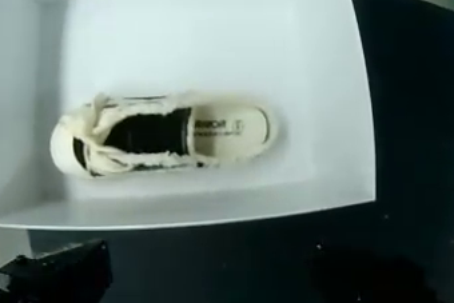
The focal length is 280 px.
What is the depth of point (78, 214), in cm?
25.9
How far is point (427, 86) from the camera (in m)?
0.346
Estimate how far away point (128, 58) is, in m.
0.340
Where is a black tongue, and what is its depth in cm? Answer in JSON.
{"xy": [150, 132], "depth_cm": 27.8}
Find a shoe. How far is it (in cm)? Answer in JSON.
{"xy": [114, 136], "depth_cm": 28.2}
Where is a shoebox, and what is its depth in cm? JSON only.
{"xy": [215, 0], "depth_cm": 34.0}
